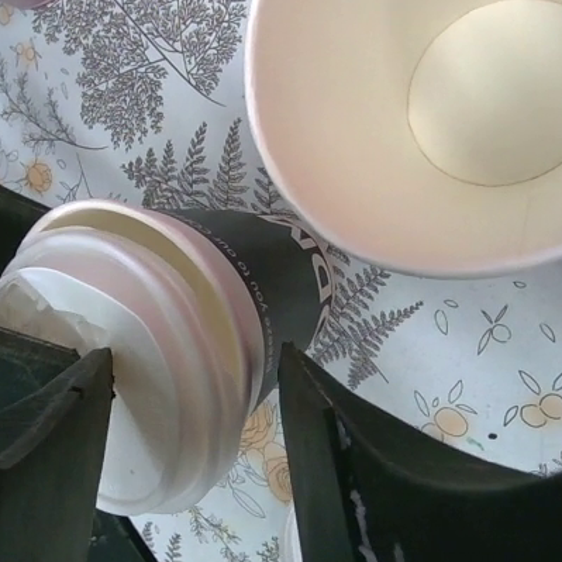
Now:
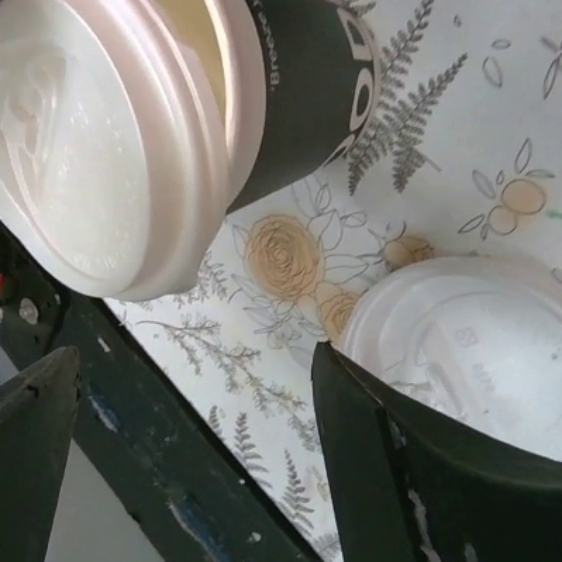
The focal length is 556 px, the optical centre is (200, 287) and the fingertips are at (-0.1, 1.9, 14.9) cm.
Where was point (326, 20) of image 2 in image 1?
[303, 266]
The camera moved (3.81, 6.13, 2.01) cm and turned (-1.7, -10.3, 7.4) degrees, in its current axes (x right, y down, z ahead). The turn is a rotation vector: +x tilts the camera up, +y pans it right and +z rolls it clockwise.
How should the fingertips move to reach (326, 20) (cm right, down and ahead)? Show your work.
Match in image 1: (303, 266)
Lens distortion: small
With the camera's turn undone = (303, 266) rotated by (1.7, 10.3, -7.4) degrees = (406, 227)
Shift in y = 227 − 20 = 207 px
Pixels from centre = 227 − 287 = -60 px
Depth = (focal length × move down − pixels from centre × move ahead) / shift = (556 × 6.13 − (-60) × 2.01) / 207 = (3408.28 − (-120.6)) / 207 = 3528.88 / 207 = 17.0 cm
Right of the camera = (x − centre x) × depth / focal length = (326 − 200) × 17.0 / 556 = 3.9 cm
Down from the camera = (y − centre y) × depth / focal length = (20 − 287) × 17.0 / 556 = -8.2 cm
From the fingertips = (right, down, depth) − fingertips = (3.9, -8.2, 17.0) − (-0.1, 1.9, 14.9) = (4.0, -10.1, 2.1) cm
Between the fingers? no
